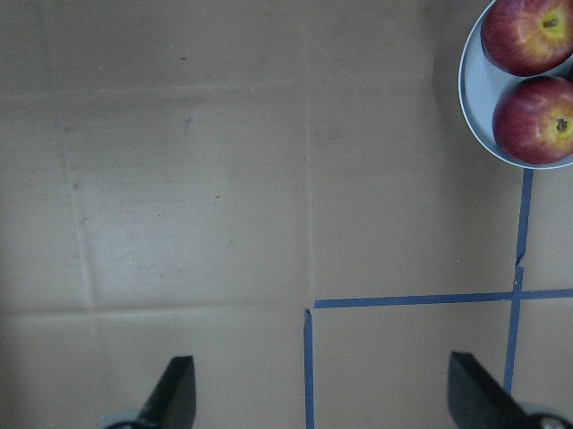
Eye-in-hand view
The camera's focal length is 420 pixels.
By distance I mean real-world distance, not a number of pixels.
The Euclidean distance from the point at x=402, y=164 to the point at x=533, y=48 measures 0.149 m.
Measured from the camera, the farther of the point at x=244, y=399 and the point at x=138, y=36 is the point at x=244, y=399.
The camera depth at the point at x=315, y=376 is 0.491 m.
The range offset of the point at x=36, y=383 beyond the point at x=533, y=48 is 0.144 m.
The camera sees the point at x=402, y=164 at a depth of 0.433 m.
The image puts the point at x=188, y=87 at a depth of 0.412 m.
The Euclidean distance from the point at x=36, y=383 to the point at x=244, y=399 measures 0.246 m.
